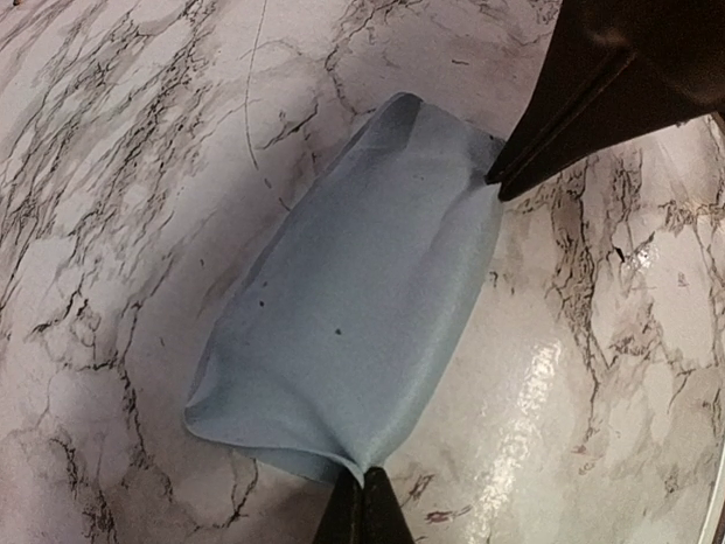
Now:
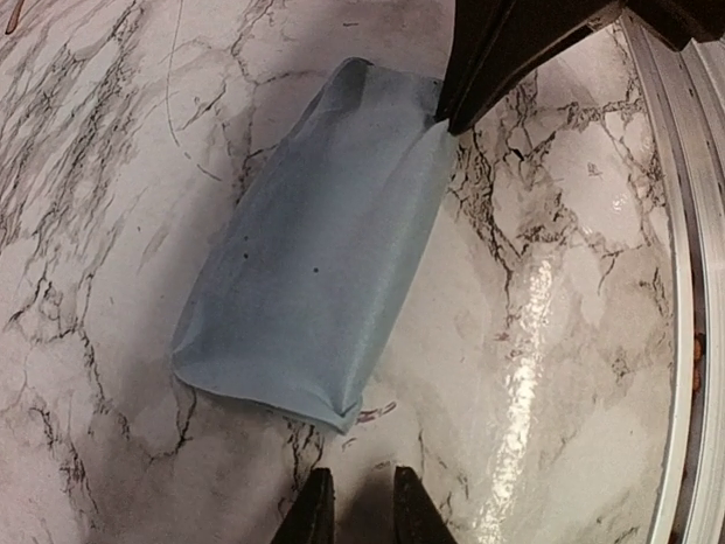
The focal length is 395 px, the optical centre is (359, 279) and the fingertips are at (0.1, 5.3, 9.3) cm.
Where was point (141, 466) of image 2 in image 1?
[184, 532]
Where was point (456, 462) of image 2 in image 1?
out of view
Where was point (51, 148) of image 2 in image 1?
[101, 134]
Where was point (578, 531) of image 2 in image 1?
out of view
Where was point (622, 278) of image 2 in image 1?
[690, 397]
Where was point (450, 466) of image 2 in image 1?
out of view
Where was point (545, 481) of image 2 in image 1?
out of view
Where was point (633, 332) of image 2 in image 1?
[688, 451]
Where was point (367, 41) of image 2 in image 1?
[477, 87]
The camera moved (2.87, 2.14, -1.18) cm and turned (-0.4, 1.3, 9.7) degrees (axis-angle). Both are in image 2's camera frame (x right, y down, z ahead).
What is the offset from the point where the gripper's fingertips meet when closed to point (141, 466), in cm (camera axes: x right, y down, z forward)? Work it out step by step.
Match in image 1: (184, 532)
Lens distortion: too large to triangulate
Depth by eye: about 10.1 cm
Right of the camera: about -6.8 cm
Down from the camera: about 5.9 cm
Offset = (right, down, depth) - fingertips = (-6.8, 5.9, 10.1) - (0.1, 5.3, 9.3) = (-6.9, 0.6, 0.8) cm
Would closing now pinch that exact spot? no
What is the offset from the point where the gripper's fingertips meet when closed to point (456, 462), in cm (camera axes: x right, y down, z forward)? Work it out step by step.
Match in image 1: out of view, so can't triangulate
Depth by eye: about 10.0 cm
Right of the camera: about 2.7 cm
Down from the camera: about 5.1 cm
Offset = (right, down, depth) - fingertips = (2.7, 5.1, 10.0) - (0.1, 5.3, 9.3) = (2.6, -0.2, 0.7) cm
Would closing now pinch that exact spot? maybe
